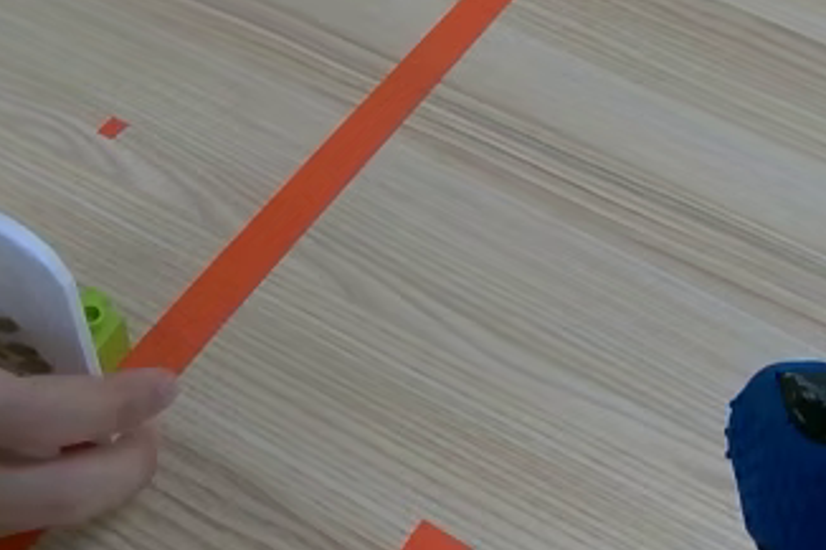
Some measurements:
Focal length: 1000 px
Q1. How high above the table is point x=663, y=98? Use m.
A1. 0.000m.

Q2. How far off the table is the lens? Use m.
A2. 0.290m.

